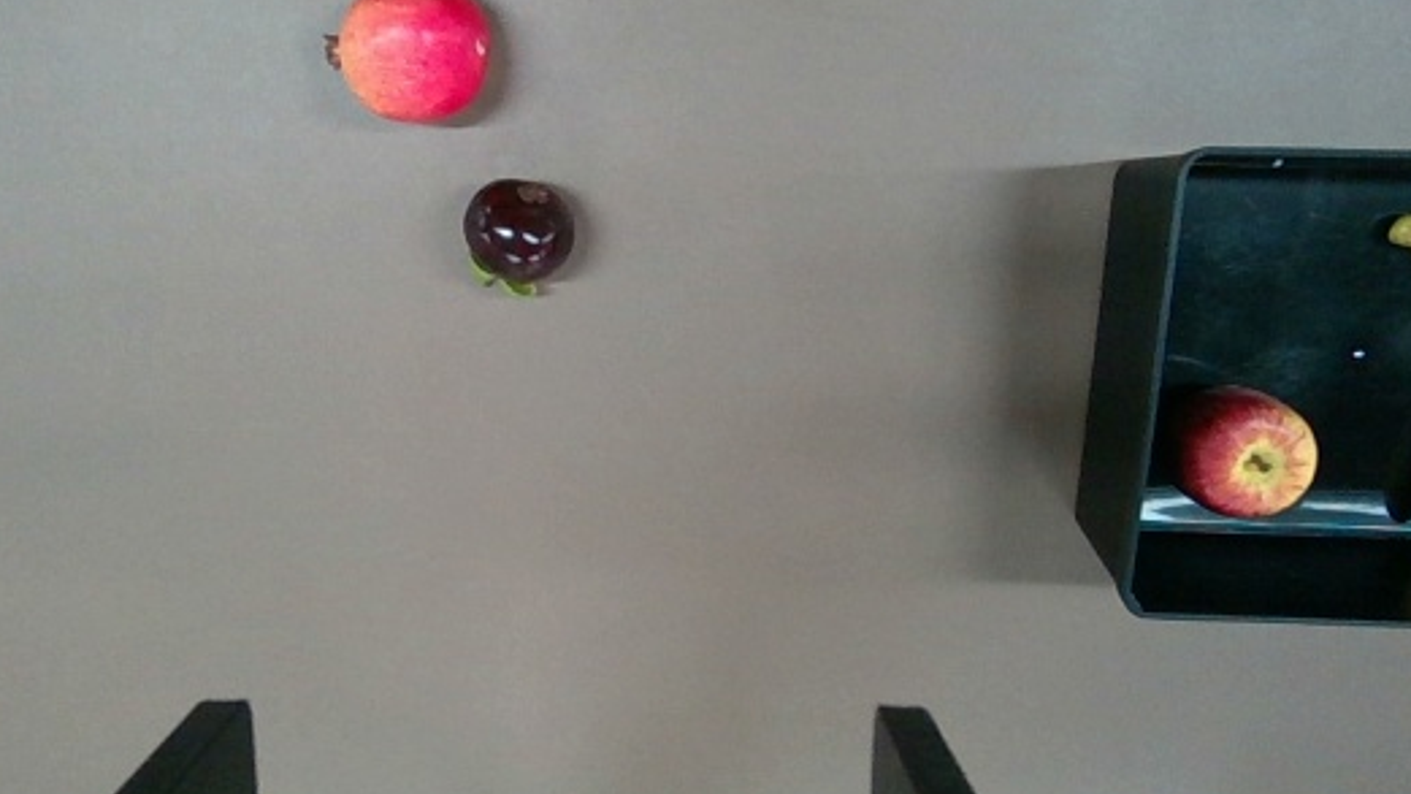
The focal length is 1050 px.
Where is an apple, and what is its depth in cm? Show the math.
Pixel: (1249, 453)
Opposite edges: (1248, 388), (1248, 516)
Size in the image = 516 - 388 = 128 px
Real size ≈ 6.9 cm
Distance from the camera = focal length * real size / size in the image = 1050 * 6.9 / 128 = 56.6 cm
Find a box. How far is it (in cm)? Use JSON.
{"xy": [1122, 380], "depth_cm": 56.4}
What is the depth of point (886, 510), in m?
0.646
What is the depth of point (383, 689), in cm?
69.5
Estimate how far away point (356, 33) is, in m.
0.538
